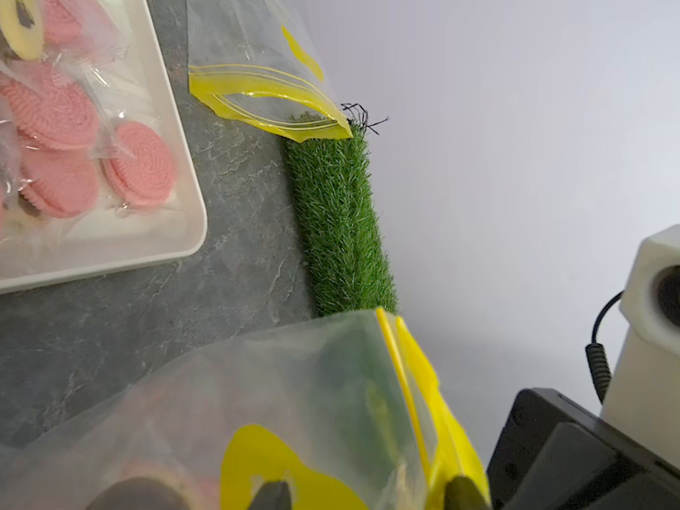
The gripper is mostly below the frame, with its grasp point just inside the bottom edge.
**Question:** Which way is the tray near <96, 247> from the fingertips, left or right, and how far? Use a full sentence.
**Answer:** The left/right displacement of the tray near <96, 247> relative to the tool tip is 130 mm left.

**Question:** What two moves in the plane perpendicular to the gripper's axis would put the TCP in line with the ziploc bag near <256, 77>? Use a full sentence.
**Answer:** The sideways and vertical offset from the gripper's axis to the ziploc bag near <256, 77> is 81 mm left and 39 mm up.

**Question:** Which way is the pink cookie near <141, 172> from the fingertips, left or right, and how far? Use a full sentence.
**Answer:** The left/right displacement of the pink cookie near <141, 172> relative to the tool tip is 123 mm left.

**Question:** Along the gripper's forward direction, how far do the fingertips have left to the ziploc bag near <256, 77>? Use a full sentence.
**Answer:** For the fingertips to be even with the ziploc bag near <256, 77>, the arm must advance 322 mm.

